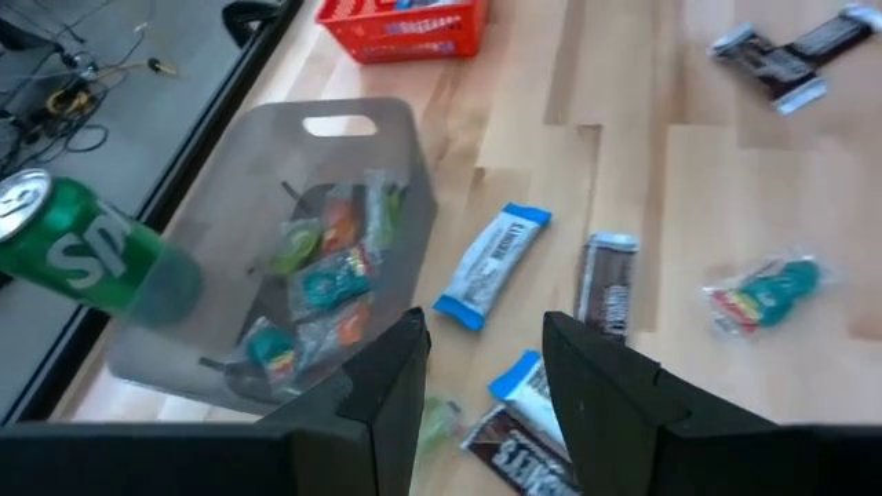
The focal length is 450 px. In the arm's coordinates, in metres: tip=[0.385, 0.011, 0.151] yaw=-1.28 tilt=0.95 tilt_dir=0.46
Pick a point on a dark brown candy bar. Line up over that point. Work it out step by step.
Dark brown candy bar: pixel (525, 462)
Where the gripper would land: (533, 442)
Gap right in the picture ≈ -0.005 m
Gap up in the picture ≈ -0.009 m
Picture right, in the arm's axes = (cos(yaw), sin(yaw)) = (cos(-1.28), sin(-1.28)) = (0.287, -0.958)
Picture up, in the arm's axes = (-sin(yaw), cos(yaw)) = (0.958, 0.287)
Move = gap right × picture right + gap up × picture up = -0.005 × (0.287, -0.958) + (-0.009) × (0.958, 0.287) = (-0.010, 0.002) m
Goal = tip + move = (0.385, 0.011) + (-0.010, 0.002) = (0.375, 0.013) m
Length of the move = √((-0.010)² + 0.002²) = 0.010 m
Lined up before the move (within 0.02 m)? 0.010 < 0.02, so yes
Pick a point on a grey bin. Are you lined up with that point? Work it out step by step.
Grey bin: pixel (273, 170)
Where the gripper would land: (533, 442)
Gap right in the picture ≈ -0.176 m
Gap up in the picture ≈ 0.202 m
Picture right, in the arm's axes = (cos(yaw), sin(yaw)) = (cos(-1.28), sin(-1.28)) = (0.287, -0.958)
Picture up, in the arm's axes = (-sin(yaw), cos(yaw)) = (0.958, 0.287)
Move = gap right × picture right + gap up × picture up = -0.176 × (0.287, -0.958) + 0.202 × (0.958, 0.287) = (0.143, 0.227) m
Goal = tip + move = (0.385, 0.011) + (0.143, 0.227) = (0.528, 0.238) m
Length of the move = √(0.143² + 0.227²) = 0.268 m
Lined up (within 0.02 m)? 0.268 ≥ 0.02, so no
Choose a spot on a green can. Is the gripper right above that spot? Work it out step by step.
Green can: pixel (77, 248)
Where the gripper would land: (533, 442)
Gap right in the picture ≈ -0.250 m
Gap up in the picture ≈ 0.104 m
Picture right, in the arm's axes = (cos(yaw), sin(yaw)) = (cos(-1.28), sin(-1.28)) = (0.287, -0.958)
Picture up, in the arm's axes = (-sin(yaw), cos(yaw)) = (0.958, 0.287)
Move = gap right × picture right + gap up × picture up = -0.250 × (0.287, -0.958) + 0.104 × (0.958, 0.287) = (0.028, 0.269) m
Goal = tip + move = (0.385, 0.011) + (0.028, 0.269) = (0.413, 0.280) m
Length of the move = √(0.028² + 0.269²) = 0.270 m
Lined up (within 0.02 m)? 0.270 ≥ 0.02, so no
